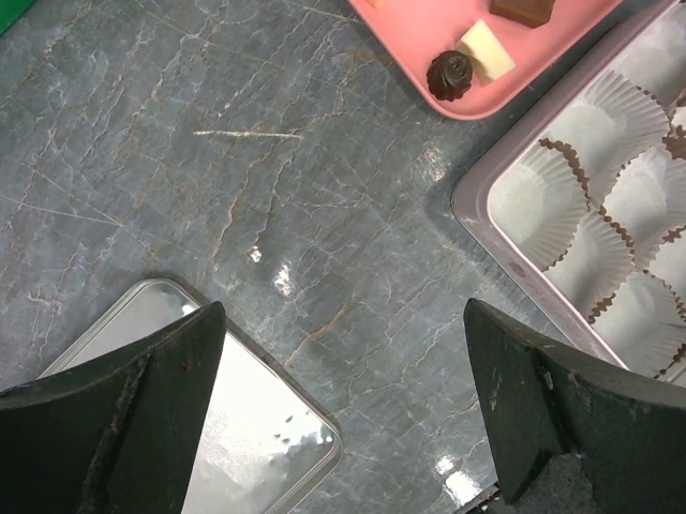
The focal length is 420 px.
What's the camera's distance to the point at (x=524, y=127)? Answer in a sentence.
The point at (x=524, y=127) lies at roughly 25.2cm from the camera.
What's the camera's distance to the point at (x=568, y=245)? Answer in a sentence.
The point at (x=568, y=245) lies at roughly 25.7cm from the camera.
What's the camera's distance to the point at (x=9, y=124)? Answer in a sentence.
The point at (x=9, y=124) lies at roughly 25.3cm from the camera.
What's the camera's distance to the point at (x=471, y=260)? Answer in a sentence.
The point at (x=471, y=260) lies at roughly 29.1cm from the camera.
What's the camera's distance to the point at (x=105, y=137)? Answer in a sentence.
The point at (x=105, y=137) lies at roughly 25.9cm from the camera.
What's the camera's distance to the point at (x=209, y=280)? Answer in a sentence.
The point at (x=209, y=280) lies at roughly 27.8cm from the camera.
